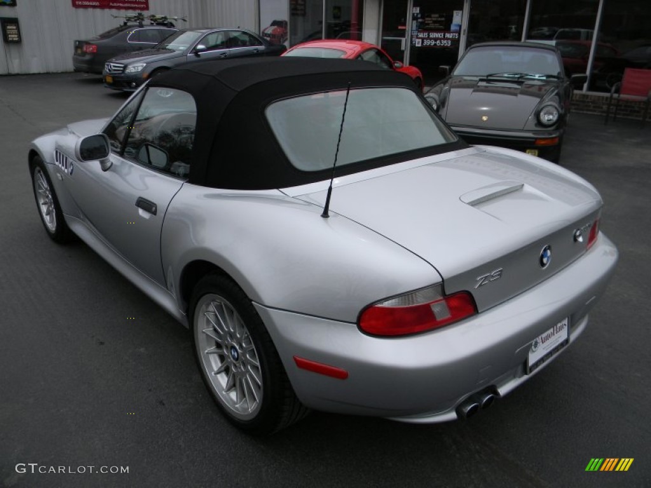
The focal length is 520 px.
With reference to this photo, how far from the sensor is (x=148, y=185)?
2.76 m

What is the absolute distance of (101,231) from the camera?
11.1 feet

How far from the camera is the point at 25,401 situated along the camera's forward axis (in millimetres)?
2566

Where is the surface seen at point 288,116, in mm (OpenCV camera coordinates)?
(-177, -606, 2494)

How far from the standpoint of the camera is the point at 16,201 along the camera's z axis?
5.47 metres

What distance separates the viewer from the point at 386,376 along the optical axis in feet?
5.81

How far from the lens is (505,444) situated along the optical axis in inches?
91.7

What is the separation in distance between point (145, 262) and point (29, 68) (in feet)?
55.6

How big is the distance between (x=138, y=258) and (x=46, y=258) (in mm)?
1702

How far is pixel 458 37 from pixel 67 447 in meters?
13.4

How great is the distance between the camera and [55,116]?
10.0 meters

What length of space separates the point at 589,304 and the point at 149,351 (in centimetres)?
230

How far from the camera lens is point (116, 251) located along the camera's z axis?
3.26 m

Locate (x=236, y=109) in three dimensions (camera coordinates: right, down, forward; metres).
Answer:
(-0.41, -0.62, 2.43)

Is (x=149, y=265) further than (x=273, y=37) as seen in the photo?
No

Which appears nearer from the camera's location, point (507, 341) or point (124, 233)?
point (507, 341)

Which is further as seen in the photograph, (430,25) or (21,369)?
(430,25)

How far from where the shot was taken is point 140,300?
11.6ft

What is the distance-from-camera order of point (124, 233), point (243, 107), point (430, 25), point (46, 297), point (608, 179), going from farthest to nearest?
1. point (430, 25)
2. point (608, 179)
3. point (46, 297)
4. point (124, 233)
5. point (243, 107)

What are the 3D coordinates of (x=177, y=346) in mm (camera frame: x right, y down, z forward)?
(-861, 595, 3043)

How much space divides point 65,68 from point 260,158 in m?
17.9

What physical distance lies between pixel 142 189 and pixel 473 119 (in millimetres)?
4496

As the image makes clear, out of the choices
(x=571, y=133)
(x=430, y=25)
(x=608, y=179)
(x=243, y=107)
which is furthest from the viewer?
(x=430, y=25)
